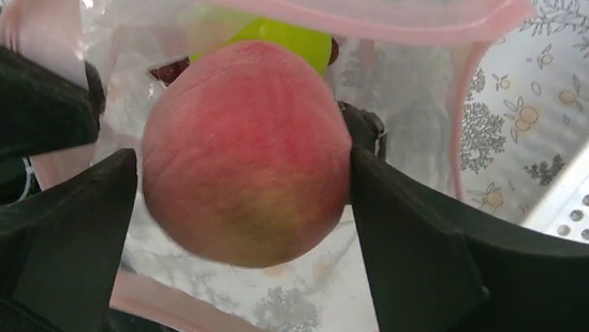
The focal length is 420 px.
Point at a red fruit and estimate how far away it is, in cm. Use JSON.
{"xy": [247, 139], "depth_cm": 11.6}
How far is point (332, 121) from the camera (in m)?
0.13
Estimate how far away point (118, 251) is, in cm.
12.5
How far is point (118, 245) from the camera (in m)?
0.12
